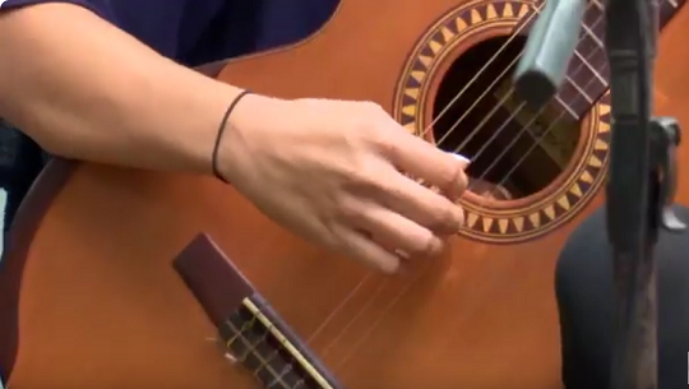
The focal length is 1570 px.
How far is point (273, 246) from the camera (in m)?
0.92
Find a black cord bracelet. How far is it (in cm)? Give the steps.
Pixel: (222, 132)
Opposite edges: (213, 174), (243, 91)
Size in the image = √((243 − 213)² + (174 − 91)²) = 88 px
Physical size ≈ 5.0 cm
Depth = focal length × physical size ÷ size in the image = 1570 × 5.0 ÷ 88 = 89.2 cm
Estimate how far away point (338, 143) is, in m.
0.86
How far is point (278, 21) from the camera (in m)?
1.03
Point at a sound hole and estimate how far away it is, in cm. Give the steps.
Pixel: (502, 124)
Opposite edges: (458, 59), (542, 188)
Size in the image = √((542 − 458)² + (188 − 59)²) = 154 px
Physical size ≈ 9.6 cm
Depth = focal length × physical size ÷ size in the image = 1570 × 9.6 ÷ 154 = 97.9 cm
